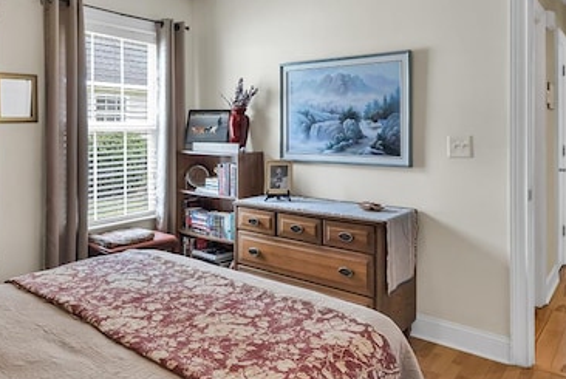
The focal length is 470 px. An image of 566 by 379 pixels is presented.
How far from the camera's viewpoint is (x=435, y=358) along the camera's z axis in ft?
9.67

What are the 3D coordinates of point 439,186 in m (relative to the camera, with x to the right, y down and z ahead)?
(1.00, -0.03, 3.02)

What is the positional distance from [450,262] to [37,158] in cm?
285

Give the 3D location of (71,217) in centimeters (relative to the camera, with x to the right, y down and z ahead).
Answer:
(-148, 18, 328)

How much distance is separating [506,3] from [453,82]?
1.75 feet

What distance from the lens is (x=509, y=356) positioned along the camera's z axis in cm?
286

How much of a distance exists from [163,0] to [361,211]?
2543 millimetres

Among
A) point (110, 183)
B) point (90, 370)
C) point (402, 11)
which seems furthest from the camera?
point (110, 183)

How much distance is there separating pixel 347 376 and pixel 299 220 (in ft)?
5.77

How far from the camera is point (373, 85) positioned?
3188 millimetres

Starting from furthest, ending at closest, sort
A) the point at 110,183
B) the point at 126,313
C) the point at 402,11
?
the point at 110,183, the point at 402,11, the point at 126,313

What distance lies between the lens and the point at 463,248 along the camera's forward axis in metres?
2.98

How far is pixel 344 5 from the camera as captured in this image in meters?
3.28

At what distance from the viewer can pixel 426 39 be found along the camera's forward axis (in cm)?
297

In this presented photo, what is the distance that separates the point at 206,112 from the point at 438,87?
1930mm

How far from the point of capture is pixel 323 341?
146cm

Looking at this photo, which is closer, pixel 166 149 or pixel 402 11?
pixel 402 11

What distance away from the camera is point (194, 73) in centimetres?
427

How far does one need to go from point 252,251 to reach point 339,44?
162cm

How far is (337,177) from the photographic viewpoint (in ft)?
11.4

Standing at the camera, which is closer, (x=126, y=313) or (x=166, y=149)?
(x=126, y=313)

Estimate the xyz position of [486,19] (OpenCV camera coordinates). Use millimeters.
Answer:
(1222, -1027, 2738)

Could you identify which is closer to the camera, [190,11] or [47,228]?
[47,228]
